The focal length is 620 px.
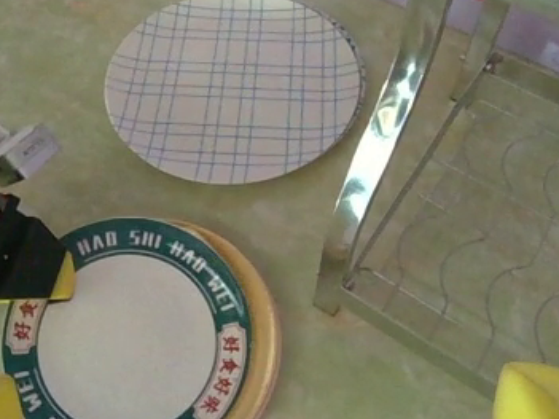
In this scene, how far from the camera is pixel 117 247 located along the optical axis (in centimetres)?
50.1

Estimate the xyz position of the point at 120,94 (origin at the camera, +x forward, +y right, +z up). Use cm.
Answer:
(60.2, -15.8, 11.4)

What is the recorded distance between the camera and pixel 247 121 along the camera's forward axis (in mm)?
596

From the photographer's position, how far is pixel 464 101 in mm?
598

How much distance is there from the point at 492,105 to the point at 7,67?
509 millimetres

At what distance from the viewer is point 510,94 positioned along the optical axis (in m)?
0.60

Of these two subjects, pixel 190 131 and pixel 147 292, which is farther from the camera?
pixel 190 131

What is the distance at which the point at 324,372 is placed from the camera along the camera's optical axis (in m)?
0.49

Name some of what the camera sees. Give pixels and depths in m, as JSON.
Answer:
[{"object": "checked plate", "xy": [234, 86], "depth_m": 0.618}]

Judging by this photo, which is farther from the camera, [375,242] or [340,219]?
[375,242]

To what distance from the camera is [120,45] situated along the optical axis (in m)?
0.63

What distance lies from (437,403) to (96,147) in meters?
0.38

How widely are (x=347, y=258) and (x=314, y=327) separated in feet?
0.33

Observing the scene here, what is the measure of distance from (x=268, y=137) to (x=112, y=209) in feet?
0.52

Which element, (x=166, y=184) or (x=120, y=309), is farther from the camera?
(x=166, y=184)

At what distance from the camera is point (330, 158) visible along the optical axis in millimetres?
592

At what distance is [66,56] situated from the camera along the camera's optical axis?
65.8 centimetres

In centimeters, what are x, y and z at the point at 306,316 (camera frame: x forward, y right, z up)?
(51.5, 2.1, -8.6)
